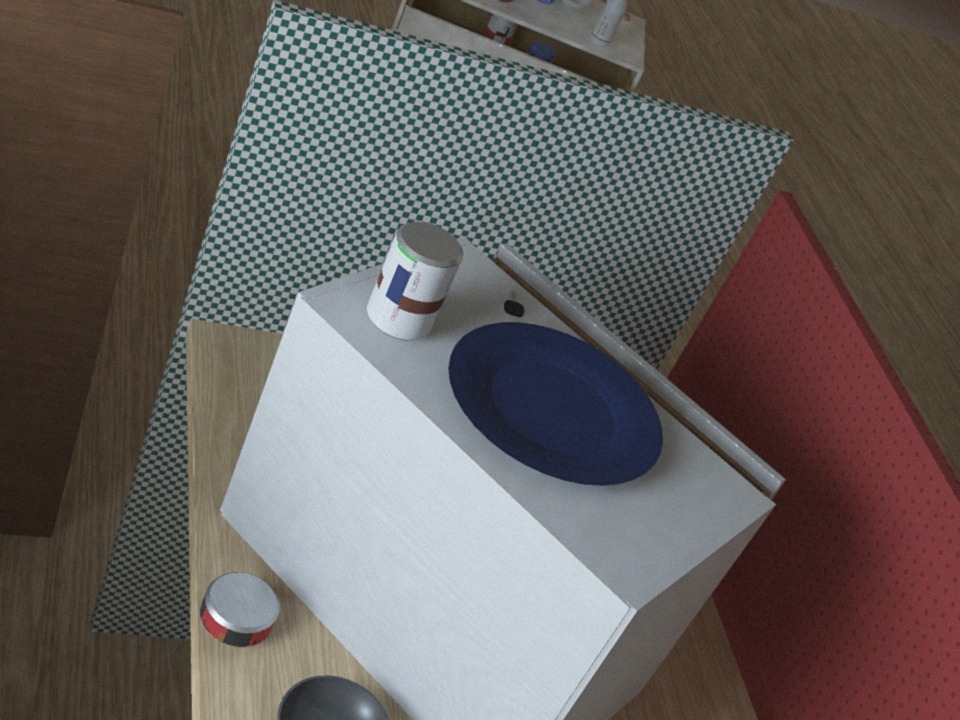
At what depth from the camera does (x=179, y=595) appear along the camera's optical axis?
228.9cm

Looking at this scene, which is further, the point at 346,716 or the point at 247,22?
the point at 247,22

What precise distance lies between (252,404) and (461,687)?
1.786 ft

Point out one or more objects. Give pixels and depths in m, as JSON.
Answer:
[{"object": "can", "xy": [239, 609], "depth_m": 1.497}, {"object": "plate", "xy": [555, 403], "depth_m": 1.447}]

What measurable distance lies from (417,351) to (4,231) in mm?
844

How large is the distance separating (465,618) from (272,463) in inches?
11.90

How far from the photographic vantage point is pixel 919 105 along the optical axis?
18.952ft

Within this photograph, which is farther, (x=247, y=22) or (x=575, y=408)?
(x=247, y=22)

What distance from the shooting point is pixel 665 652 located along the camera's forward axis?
159.6 centimetres

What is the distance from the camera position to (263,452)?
154.9cm

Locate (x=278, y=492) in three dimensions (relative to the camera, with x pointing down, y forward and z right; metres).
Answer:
(0.153, 1.553, -0.233)

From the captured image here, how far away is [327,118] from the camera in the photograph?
1710 millimetres

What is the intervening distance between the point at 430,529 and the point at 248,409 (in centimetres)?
48.0

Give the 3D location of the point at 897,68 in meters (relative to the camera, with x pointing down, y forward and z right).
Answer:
(-1.310, 6.033, 1.876)

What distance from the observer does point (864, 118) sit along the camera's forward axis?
5430mm

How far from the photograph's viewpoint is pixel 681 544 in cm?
135.5

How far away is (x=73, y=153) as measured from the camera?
1.903 metres

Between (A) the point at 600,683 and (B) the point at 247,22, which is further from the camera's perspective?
(B) the point at 247,22
